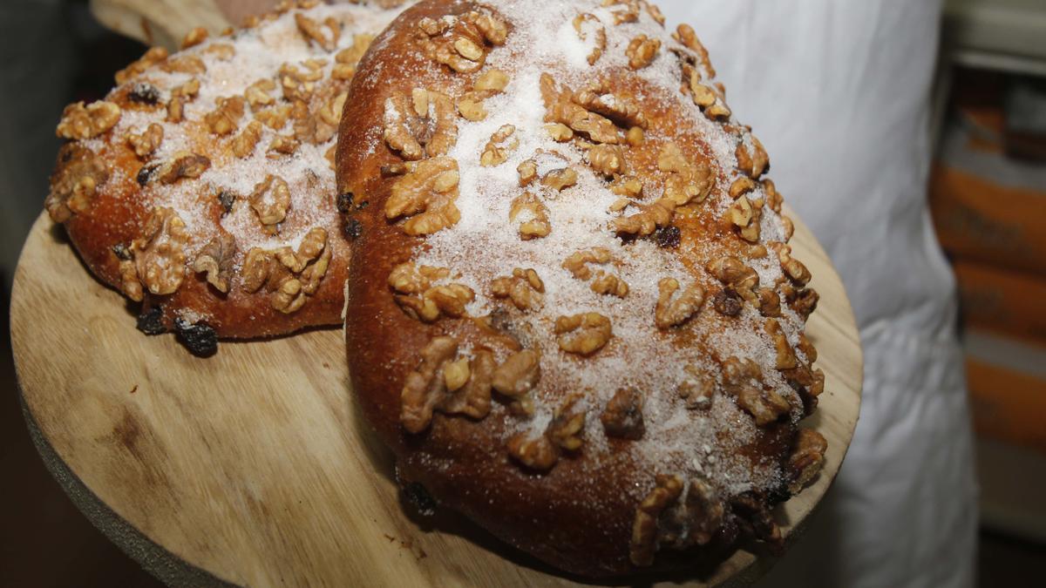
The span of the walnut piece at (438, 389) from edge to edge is 0.9 inches.
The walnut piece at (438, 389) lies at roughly 13.6 inches from the camera.
